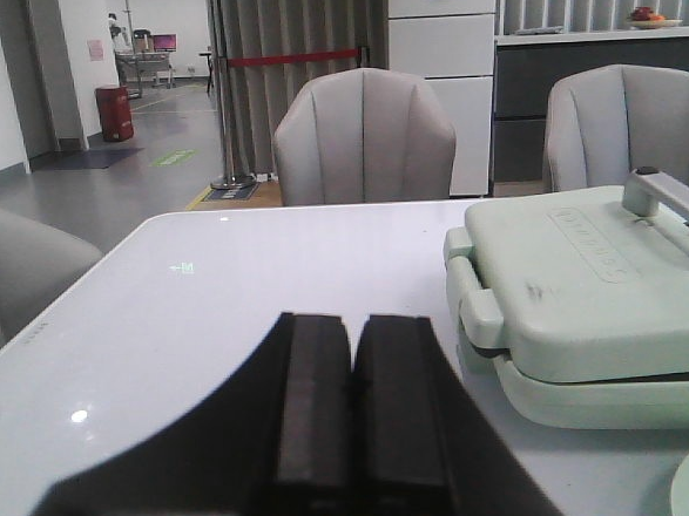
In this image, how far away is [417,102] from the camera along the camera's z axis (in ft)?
5.02

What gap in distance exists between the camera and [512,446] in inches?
15.35

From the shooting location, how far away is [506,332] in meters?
0.38

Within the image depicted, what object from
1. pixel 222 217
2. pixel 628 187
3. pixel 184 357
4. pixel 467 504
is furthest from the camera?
pixel 222 217

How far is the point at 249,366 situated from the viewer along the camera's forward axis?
0.10 meters

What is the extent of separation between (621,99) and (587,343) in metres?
1.20

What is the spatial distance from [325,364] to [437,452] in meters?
0.03

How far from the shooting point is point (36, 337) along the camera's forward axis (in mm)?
578

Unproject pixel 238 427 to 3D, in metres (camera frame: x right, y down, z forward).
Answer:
(-0.014, 0.022, 0.078)

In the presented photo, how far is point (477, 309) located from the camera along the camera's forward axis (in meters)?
0.40

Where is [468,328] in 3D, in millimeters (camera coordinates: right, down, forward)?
(86, 49, 400)

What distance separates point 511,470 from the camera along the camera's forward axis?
2.98 inches

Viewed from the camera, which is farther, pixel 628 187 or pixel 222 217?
pixel 222 217

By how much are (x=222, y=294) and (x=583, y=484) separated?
0.41 metres

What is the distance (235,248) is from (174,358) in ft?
0.88

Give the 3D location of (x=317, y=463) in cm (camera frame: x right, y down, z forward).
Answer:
(-0.4, 2.7, 7.8)

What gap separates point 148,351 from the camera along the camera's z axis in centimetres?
53.7

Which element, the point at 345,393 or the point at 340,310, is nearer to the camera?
the point at 345,393

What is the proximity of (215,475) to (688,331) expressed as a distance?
34.5 centimetres

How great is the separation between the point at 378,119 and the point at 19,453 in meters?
1.31

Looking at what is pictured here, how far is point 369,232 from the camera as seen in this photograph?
80.1 centimetres

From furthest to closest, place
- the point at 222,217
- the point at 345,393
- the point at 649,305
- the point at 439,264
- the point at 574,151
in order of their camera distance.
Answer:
the point at 574,151 > the point at 222,217 > the point at 439,264 > the point at 649,305 > the point at 345,393

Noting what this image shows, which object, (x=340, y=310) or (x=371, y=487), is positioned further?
(x=340, y=310)
